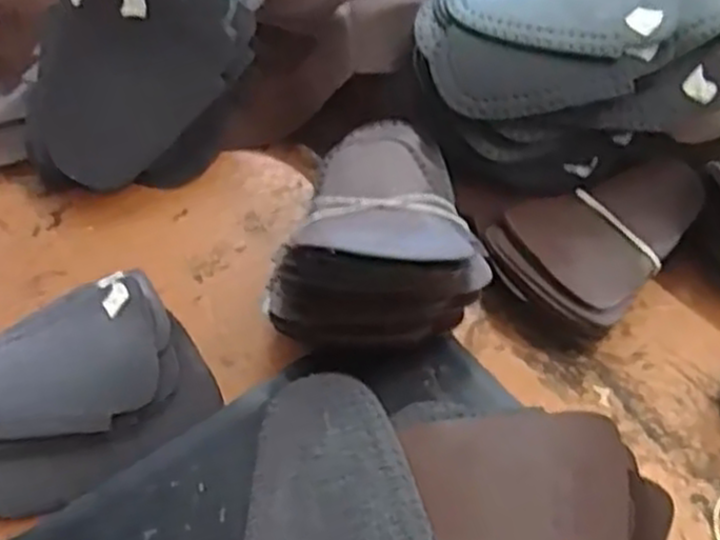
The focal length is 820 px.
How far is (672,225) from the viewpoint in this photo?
51.7cm

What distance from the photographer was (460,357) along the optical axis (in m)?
0.45

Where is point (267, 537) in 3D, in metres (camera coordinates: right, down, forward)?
(-0.043, 0.124, 0.370)

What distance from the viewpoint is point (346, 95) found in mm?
521

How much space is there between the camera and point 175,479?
1.303 feet

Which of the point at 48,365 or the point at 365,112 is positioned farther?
the point at 365,112

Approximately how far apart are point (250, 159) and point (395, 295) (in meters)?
0.19

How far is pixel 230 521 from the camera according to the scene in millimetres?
384

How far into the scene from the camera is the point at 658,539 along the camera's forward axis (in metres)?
0.35

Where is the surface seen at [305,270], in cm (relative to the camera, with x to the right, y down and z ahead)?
(-2.7, 0.0, 40.8)

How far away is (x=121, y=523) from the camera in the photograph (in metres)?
0.39

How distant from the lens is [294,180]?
0.55 meters

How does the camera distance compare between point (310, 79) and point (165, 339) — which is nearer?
point (165, 339)

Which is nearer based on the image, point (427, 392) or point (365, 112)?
point (427, 392)

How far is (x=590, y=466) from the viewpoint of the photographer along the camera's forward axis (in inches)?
14.62

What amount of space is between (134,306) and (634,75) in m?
0.31

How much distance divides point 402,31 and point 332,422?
25.7cm

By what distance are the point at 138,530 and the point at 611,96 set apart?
348mm

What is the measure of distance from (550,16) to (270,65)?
0.19 meters

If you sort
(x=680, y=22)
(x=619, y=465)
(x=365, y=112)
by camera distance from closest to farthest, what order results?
(x=619, y=465)
(x=680, y=22)
(x=365, y=112)

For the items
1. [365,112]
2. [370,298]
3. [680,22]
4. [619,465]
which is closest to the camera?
[619,465]

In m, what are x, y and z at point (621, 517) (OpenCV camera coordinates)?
(0.117, 0.110, 0.357)

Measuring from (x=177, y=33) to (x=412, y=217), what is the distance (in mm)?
211
